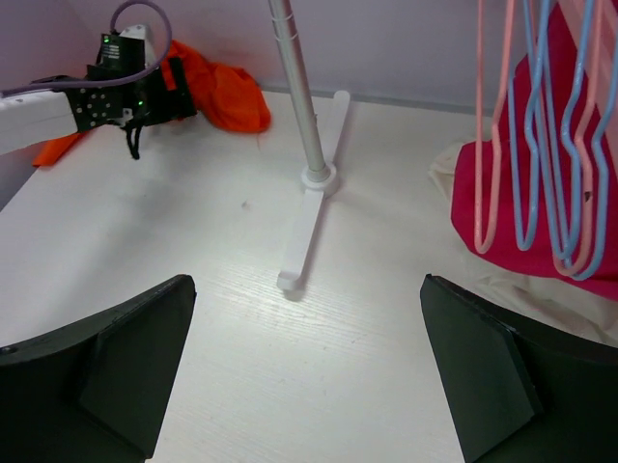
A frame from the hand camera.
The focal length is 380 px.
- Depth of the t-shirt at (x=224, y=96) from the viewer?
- 27.8 inches.
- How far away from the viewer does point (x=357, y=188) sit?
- 22.9 inches.
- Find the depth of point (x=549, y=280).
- 16.3 inches.
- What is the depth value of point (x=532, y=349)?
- 3.0 inches.
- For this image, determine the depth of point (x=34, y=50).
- 29.2 inches.
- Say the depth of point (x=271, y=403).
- 17.6 inches.
